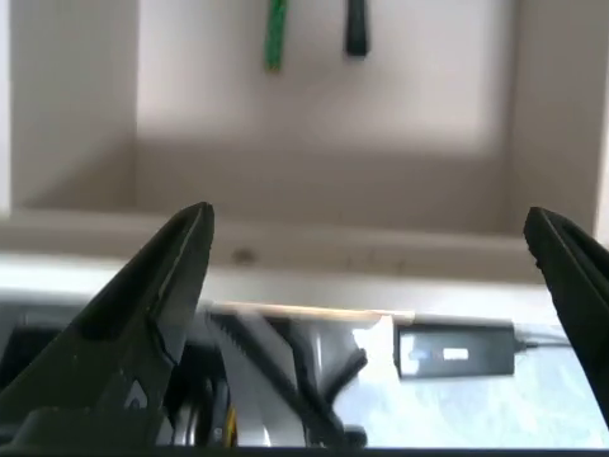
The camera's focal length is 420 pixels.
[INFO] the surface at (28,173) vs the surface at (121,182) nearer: surface at (28,173)
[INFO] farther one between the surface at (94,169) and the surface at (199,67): surface at (199,67)
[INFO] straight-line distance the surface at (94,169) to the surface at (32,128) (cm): 6.6
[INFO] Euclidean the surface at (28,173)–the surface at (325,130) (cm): 22.0
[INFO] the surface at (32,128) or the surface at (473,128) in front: surface at (32,128)
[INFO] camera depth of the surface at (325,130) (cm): 36.9
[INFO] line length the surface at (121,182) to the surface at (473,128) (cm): 30.8
